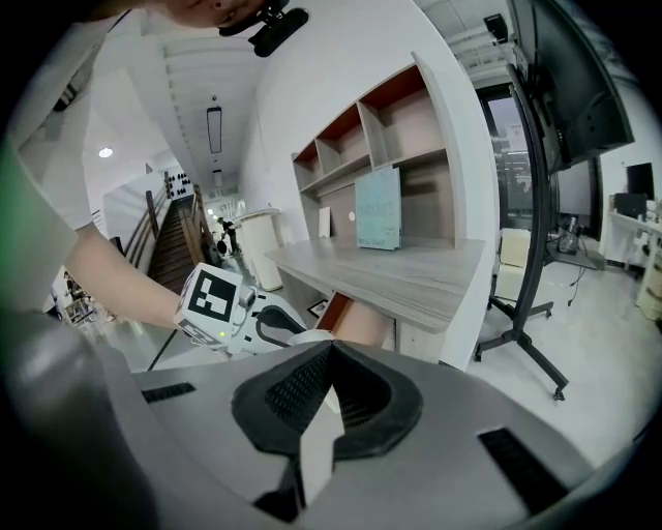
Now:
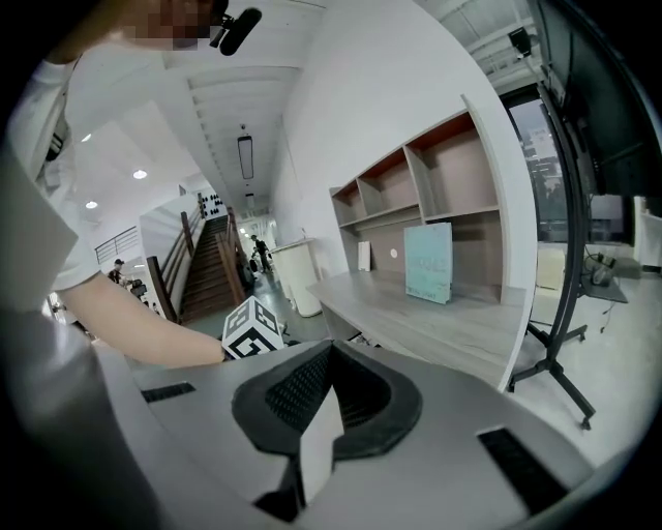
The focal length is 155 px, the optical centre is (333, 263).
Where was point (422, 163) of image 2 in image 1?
[376, 119]
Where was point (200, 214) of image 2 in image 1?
[166, 194]
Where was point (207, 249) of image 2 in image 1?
[172, 230]
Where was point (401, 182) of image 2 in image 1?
[359, 142]
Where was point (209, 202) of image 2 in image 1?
[176, 181]
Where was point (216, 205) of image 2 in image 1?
[183, 184]
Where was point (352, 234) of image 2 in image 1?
[313, 200]
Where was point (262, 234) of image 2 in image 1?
[231, 216]
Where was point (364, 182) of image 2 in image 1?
[323, 143]
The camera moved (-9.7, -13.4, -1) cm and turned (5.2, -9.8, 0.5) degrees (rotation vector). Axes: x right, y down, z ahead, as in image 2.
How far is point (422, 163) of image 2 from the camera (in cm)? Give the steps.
In image 1: (376, 119)
Lens distortion: too large to triangulate
Estimated depth: about 49.6 cm
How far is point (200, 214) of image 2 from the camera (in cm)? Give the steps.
In image 1: (166, 194)
Lens distortion: too large to triangulate
Estimated depth: about 489.4 cm
